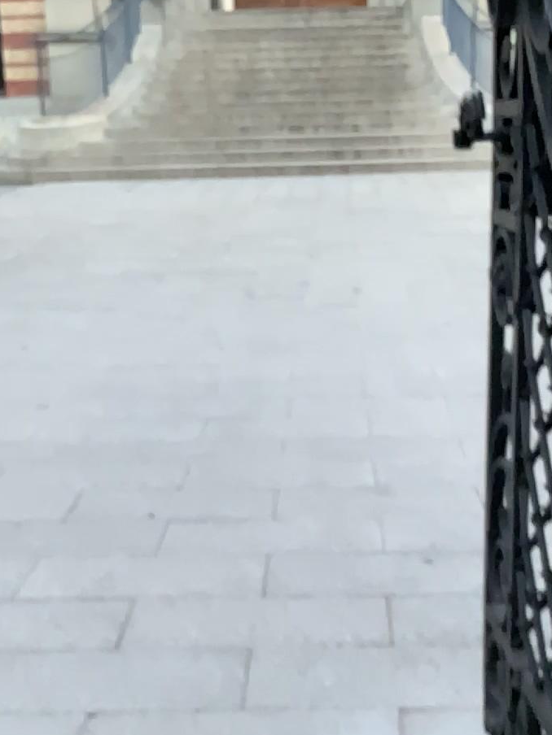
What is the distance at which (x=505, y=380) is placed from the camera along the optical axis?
6.56 ft

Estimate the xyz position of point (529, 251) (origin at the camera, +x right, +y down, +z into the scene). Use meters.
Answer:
(0.35, -0.16, 1.84)

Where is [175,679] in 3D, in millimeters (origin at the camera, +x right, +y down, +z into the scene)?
(-202, 624, 2582)

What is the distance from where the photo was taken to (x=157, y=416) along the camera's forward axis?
184 inches

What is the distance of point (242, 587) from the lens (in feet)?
10.1

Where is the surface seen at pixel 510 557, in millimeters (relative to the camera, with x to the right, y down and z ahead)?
(365, 293, 2008)

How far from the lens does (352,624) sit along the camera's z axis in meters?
2.84

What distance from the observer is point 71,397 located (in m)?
4.97

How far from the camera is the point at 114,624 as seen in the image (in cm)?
287

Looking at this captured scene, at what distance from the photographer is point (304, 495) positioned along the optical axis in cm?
377

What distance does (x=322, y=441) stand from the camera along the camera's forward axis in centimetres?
432

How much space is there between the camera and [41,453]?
4.27 meters
